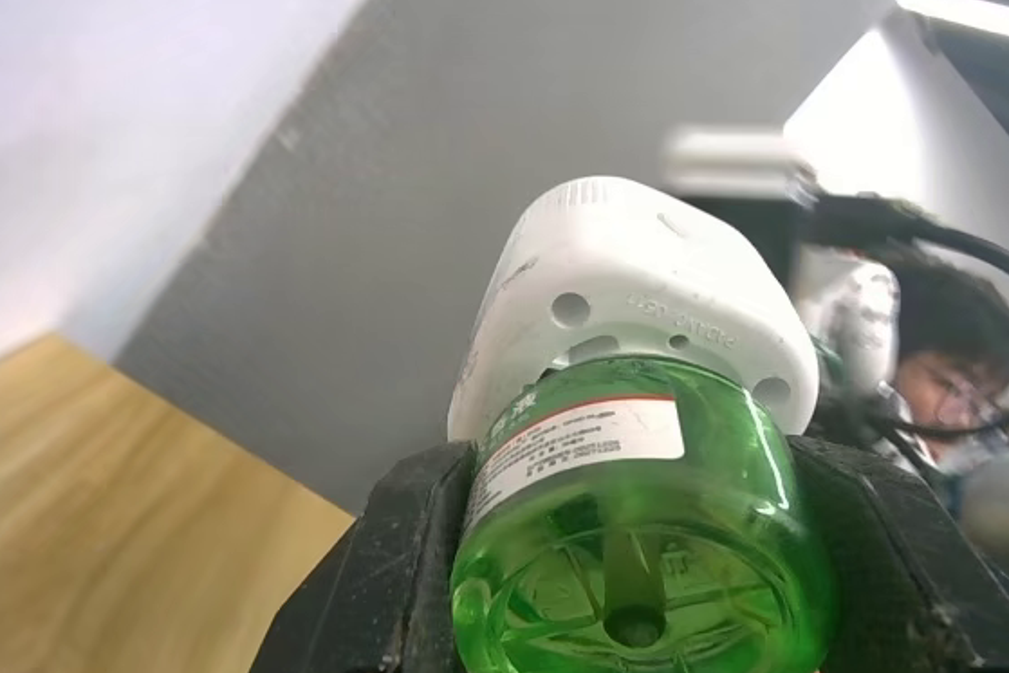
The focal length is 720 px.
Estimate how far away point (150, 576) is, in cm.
38.5
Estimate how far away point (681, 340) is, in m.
0.10
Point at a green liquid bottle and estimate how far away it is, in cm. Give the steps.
Location: (643, 580)
Endpoints: (459, 550), (820, 550)
Apparent span = 820 - 459 = 361 px
True span ≈ 3.8 cm
Distance = focal length × true span / apparent span = 720 × 3.8 / 361 = 7.6 cm
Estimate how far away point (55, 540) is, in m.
0.36
